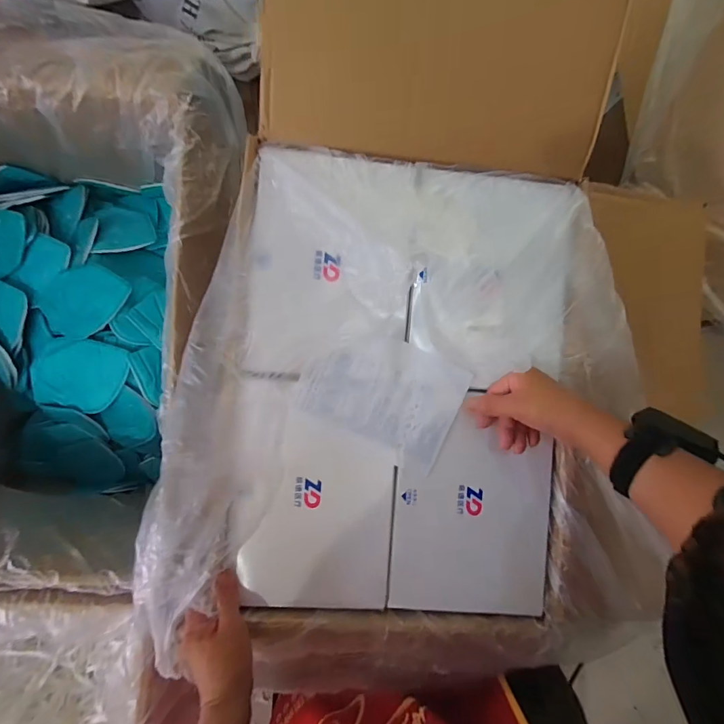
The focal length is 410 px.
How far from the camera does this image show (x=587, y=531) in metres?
0.486

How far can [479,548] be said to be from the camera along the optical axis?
49.0 cm

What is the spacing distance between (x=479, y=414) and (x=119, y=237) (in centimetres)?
60.8

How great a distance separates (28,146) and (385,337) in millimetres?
572

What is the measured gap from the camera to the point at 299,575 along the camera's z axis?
0.472m

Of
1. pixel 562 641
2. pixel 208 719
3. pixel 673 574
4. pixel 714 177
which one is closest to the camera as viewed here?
pixel 673 574

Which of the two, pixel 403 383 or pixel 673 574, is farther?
pixel 403 383

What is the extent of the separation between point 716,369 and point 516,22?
3.975 feet

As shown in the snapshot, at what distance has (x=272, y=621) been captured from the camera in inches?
18.12

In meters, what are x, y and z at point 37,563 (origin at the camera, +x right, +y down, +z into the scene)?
(-0.357, 0.222, 0.446)

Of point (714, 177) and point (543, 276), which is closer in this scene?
point (543, 276)

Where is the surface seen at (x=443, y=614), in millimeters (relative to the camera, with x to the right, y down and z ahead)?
(97, 299, 482)

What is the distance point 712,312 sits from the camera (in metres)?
0.591

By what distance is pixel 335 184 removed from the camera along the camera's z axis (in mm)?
466

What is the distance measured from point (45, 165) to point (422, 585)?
0.824 m

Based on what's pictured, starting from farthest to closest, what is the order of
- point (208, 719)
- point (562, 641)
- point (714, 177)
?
point (714, 177) → point (562, 641) → point (208, 719)

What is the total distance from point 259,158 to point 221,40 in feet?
1.673

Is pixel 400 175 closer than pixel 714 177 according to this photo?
Yes

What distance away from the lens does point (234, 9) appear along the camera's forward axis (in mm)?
732

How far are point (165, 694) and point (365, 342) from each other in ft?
1.538

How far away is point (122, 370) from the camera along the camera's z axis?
2.060 ft

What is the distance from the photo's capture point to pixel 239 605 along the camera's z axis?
455 mm

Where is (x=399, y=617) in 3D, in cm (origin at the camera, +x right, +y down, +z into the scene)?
(4.4, 29.9, 47.5)
